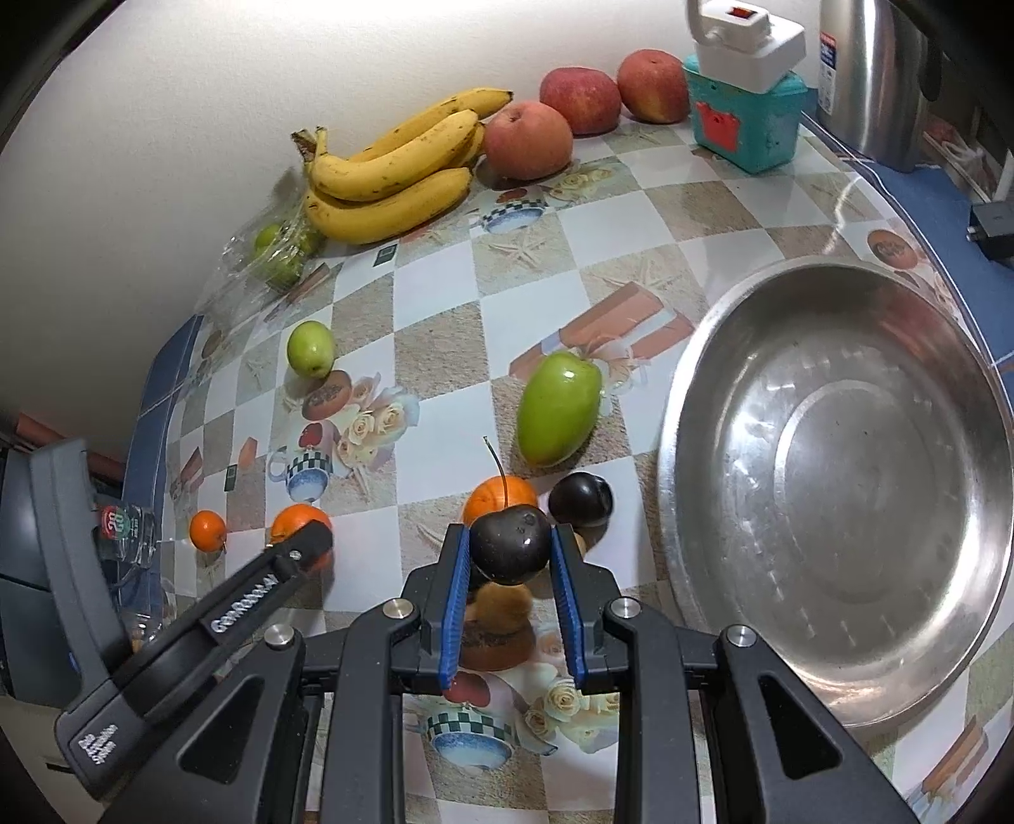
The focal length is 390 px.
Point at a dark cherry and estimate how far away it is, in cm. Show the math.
Position in the image: (508, 542)
Endpoints: (503, 510), (521, 582)
Size in the image = sqrt((521 - 503)^2 + (582 - 510)^2) = 74 px
Physical size ≈ 2.4 cm
Depth = focal length * physical size / size in the image = 390 * 2.4 / 74 = 12.6 cm
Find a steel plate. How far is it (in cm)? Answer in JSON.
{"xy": [836, 490], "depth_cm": 13.8}
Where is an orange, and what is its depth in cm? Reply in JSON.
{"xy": [206, 525], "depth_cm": 25.0}
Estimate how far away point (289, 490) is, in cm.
25.8
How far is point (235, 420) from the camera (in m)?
0.314
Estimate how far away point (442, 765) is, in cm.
15.8
